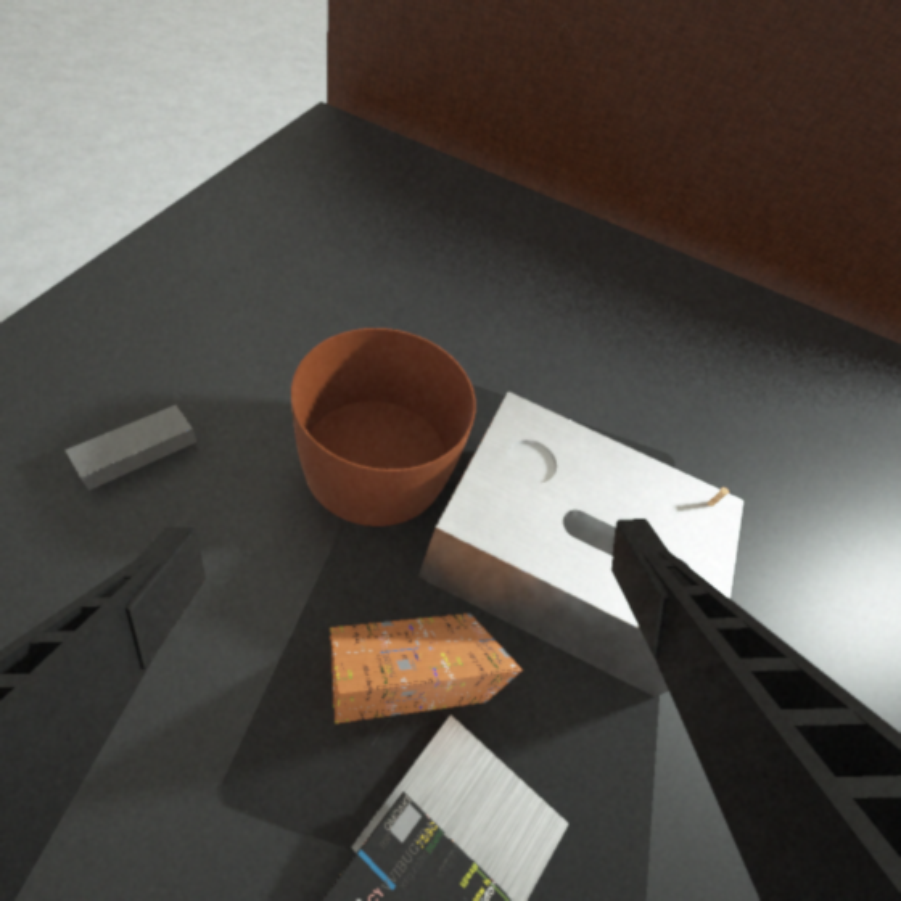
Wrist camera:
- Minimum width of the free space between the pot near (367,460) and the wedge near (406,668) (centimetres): 7 centimeters
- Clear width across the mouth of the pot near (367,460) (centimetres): 12 centimeters
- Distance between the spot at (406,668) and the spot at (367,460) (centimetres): 18 centimeters
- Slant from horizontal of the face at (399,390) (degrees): 84°
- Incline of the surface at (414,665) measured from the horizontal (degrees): 55°
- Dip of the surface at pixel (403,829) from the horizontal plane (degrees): 10°
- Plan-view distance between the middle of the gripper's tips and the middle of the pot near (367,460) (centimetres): 19 centimeters
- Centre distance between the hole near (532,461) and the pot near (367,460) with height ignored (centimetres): 11 centimeters
